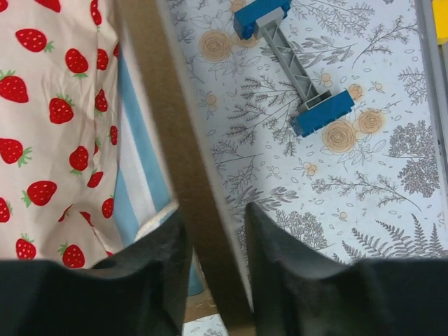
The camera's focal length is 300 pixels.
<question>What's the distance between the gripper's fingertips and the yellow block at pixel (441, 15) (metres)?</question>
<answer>About 0.417 metres straight-line.</answer>
